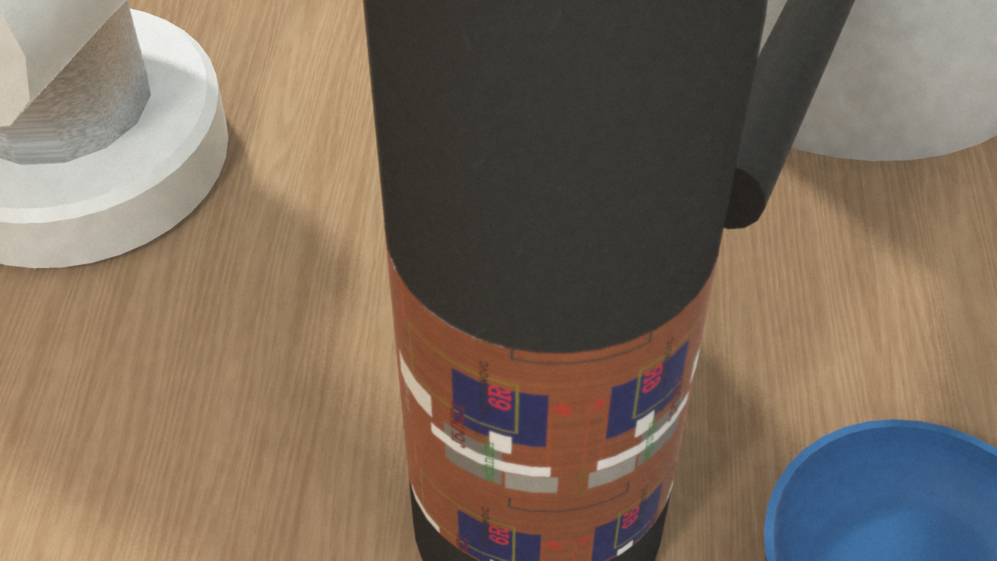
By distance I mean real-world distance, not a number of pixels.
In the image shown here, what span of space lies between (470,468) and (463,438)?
1.4 centimetres

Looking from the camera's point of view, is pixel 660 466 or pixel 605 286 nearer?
pixel 605 286

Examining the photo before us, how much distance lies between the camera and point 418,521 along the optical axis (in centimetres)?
43.7

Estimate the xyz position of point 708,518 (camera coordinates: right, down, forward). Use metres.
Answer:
(0.074, 0.084, 0.468)

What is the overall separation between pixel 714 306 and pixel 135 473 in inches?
9.05

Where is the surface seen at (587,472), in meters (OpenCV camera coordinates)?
(0.025, 0.053, 0.366)

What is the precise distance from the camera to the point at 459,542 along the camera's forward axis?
412mm

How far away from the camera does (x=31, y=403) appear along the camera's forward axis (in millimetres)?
498

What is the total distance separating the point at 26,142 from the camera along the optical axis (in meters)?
0.519

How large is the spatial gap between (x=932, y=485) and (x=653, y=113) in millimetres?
257

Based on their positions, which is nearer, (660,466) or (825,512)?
(660,466)

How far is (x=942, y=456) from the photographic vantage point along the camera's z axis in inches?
18.22

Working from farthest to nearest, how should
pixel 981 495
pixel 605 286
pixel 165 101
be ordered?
pixel 165 101, pixel 981 495, pixel 605 286

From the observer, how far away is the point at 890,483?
46.7 centimetres

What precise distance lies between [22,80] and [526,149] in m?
0.254

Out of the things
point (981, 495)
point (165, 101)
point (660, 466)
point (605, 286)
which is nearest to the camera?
point (605, 286)

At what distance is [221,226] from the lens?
0.554 m

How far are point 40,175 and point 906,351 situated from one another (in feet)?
1.132

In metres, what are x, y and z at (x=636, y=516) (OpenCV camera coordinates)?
(0.042, 0.071, 0.402)

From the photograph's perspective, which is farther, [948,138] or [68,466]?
[948,138]

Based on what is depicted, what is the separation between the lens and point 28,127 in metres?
0.513

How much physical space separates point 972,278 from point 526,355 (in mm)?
284

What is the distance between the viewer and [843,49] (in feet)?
1.753
